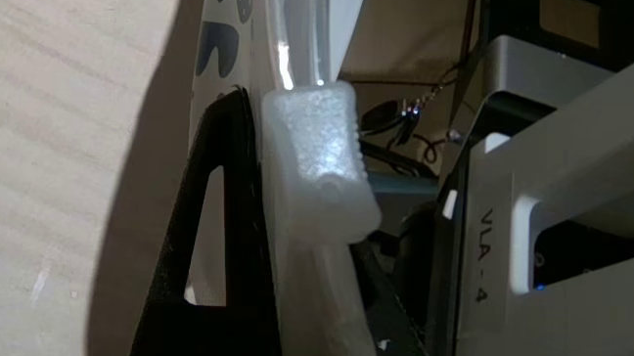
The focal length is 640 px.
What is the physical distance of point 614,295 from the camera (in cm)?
32.2

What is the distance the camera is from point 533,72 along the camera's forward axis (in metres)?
0.508

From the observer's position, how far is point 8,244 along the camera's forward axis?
0.191 m

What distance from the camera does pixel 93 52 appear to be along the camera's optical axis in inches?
8.88

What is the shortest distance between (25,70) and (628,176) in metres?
0.310

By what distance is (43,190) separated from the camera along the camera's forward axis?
20.1cm

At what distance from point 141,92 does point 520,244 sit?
0.269m

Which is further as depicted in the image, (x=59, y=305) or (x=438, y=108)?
(x=438, y=108)

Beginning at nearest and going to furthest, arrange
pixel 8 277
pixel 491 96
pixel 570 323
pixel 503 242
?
pixel 8 277
pixel 570 323
pixel 503 242
pixel 491 96

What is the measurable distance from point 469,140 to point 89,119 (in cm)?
34.3

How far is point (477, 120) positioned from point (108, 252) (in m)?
0.355

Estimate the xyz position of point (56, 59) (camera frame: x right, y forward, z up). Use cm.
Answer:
(-9.4, 21.8, 4.3)

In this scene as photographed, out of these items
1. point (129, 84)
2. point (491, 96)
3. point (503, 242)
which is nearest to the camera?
point (129, 84)

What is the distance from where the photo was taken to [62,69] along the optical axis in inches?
8.58

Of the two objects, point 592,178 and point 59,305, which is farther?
point 592,178

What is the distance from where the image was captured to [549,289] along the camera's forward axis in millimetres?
368

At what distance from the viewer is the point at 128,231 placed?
209 mm

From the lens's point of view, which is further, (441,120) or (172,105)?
(441,120)

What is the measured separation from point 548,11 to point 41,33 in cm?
45.5

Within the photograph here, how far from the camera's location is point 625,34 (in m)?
0.579

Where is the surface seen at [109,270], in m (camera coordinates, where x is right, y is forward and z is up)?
(-0.068, 0.202, -0.031)

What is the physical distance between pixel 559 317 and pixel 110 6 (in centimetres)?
27.0

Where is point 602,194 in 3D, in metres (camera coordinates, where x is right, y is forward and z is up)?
(0.157, 0.393, -0.008)
